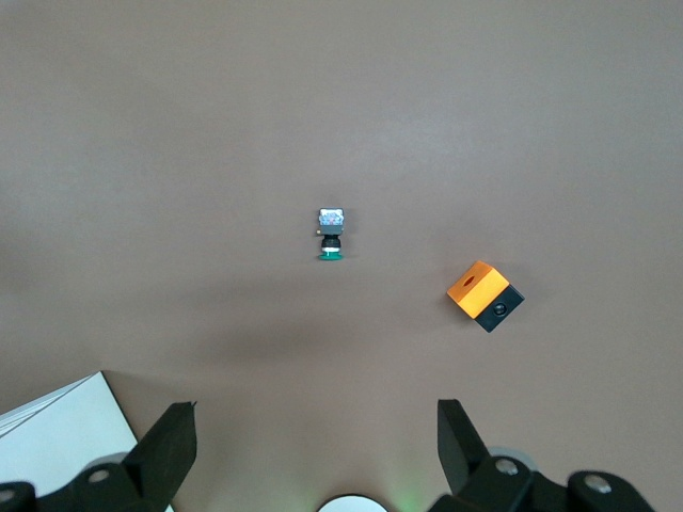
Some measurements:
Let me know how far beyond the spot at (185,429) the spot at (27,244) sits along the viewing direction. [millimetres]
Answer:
About 518 mm.
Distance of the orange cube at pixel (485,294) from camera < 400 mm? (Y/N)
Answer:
N.
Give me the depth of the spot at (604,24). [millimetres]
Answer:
About 592 mm.
